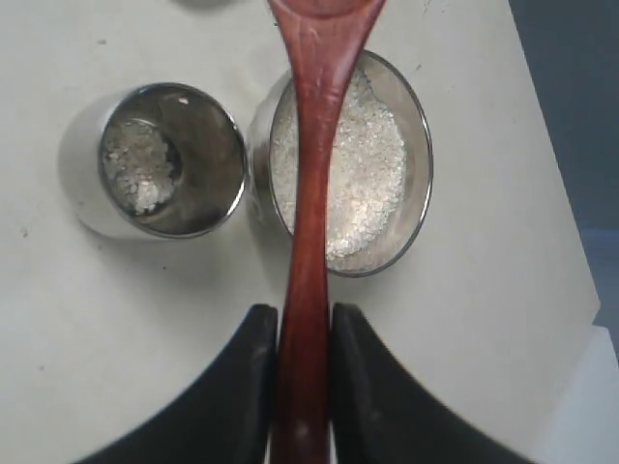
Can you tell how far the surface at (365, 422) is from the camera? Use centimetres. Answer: Looks like 7.0 centimetres.
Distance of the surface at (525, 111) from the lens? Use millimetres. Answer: The depth is 532 millimetres.
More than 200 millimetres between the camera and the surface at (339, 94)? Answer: No.
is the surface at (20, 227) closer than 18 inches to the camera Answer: Yes.
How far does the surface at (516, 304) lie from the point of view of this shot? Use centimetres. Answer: I'd estimate 51.8 centimetres.
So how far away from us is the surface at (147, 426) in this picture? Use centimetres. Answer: 6.8 centimetres, roughly.
